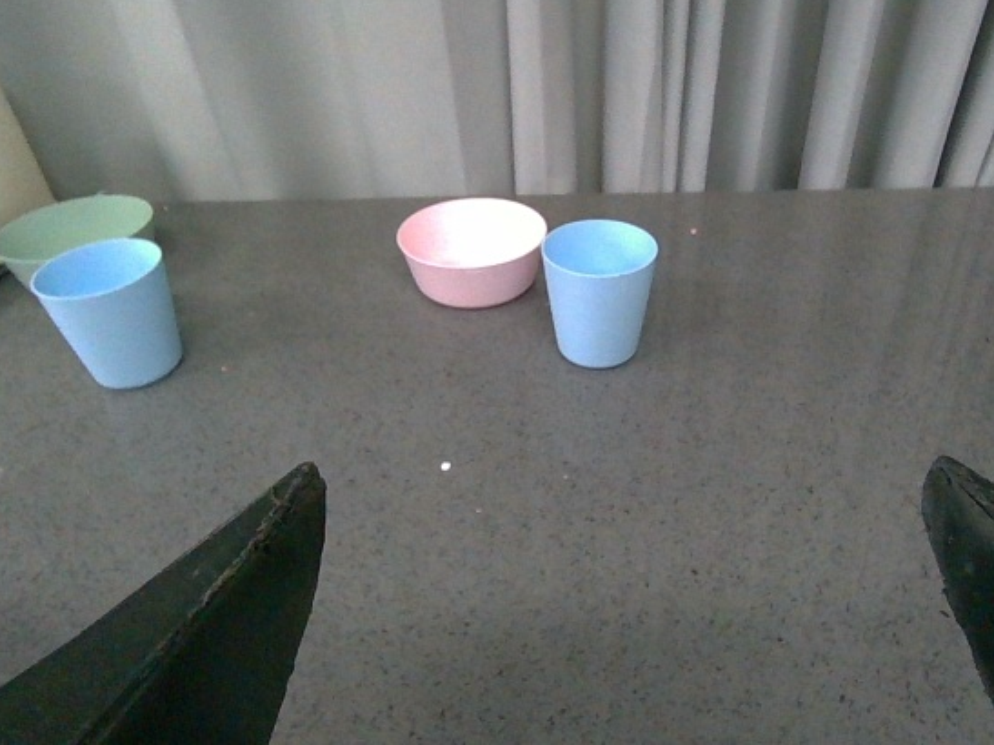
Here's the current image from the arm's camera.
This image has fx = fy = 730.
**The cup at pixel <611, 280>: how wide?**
Roughly 64 mm.

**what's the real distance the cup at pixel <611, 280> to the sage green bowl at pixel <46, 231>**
Roughly 525 mm.

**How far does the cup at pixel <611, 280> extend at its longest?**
Roughly 103 mm.

